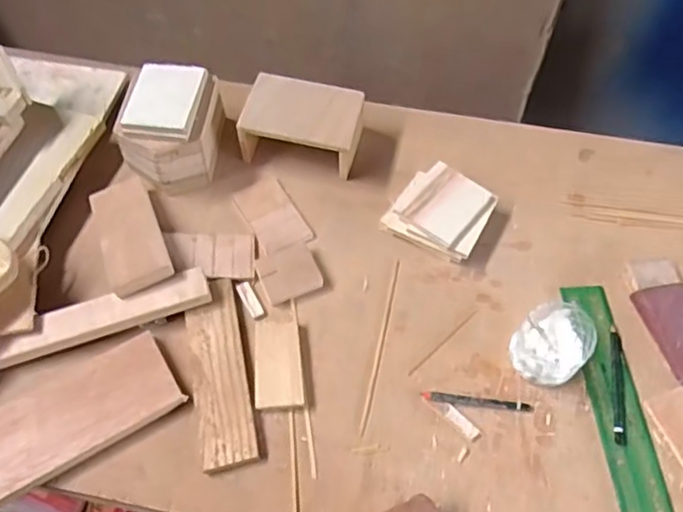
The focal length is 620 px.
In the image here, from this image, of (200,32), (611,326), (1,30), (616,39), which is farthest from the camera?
(1,30)

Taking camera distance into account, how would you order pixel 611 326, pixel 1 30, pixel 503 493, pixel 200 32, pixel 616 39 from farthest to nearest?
pixel 1 30 > pixel 200 32 > pixel 616 39 > pixel 611 326 > pixel 503 493

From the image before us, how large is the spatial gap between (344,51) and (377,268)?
0.492 meters

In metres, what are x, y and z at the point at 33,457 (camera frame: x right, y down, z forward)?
(-0.279, 0.182, 0.564)

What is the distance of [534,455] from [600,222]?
0.935 feet

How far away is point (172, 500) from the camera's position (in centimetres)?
56.0

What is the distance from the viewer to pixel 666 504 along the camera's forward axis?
55.5 centimetres

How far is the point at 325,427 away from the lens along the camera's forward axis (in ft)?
1.934

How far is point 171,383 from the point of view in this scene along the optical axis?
59.3cm

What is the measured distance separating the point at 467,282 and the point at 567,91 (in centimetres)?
56.9

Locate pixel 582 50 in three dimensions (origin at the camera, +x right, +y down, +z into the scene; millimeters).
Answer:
(393, -335, 1015)

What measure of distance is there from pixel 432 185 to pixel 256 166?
21.1 cm

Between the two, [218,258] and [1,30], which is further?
[1,30]

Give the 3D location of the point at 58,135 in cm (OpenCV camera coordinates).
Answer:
(-32.6, -13.9, 71.7)

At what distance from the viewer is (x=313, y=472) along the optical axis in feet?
1.870

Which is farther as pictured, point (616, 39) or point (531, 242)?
point (616, 39)

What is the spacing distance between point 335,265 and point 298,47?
506 mm

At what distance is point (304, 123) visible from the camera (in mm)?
696

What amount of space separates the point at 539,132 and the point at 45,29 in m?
0.980

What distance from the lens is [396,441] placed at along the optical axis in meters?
0.584

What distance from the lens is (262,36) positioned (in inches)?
41.89

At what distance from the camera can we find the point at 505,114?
1.024 meters
